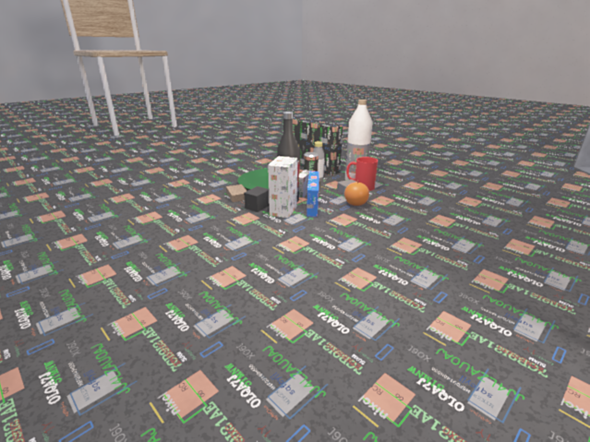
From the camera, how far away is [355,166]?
136.4 cm

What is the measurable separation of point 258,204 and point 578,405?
0.88m

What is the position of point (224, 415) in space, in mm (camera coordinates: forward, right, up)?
(513, -103, -287)

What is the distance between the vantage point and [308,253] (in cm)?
91.7

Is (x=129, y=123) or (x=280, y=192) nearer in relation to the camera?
(x=280, y=192)

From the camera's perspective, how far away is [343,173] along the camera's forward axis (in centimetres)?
150.2

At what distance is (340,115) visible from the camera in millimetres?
2750

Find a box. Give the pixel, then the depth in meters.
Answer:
[282, 186], 1.062 meters

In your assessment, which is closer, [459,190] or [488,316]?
[488,316]

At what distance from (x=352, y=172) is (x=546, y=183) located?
788mm

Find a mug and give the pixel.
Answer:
(365, 172)

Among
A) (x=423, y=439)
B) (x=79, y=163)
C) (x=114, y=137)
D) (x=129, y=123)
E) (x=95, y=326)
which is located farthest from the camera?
(x=129, y=123)

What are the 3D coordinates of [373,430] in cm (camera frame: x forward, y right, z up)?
(49.5, 11.2, -29.8)

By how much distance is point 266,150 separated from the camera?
1815 millimetres

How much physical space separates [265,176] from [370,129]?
45.8 centimetres

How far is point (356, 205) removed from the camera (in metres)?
1.17

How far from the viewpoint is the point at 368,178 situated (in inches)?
50.80

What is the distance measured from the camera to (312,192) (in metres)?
1.08

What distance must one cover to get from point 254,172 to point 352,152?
1.359 feet
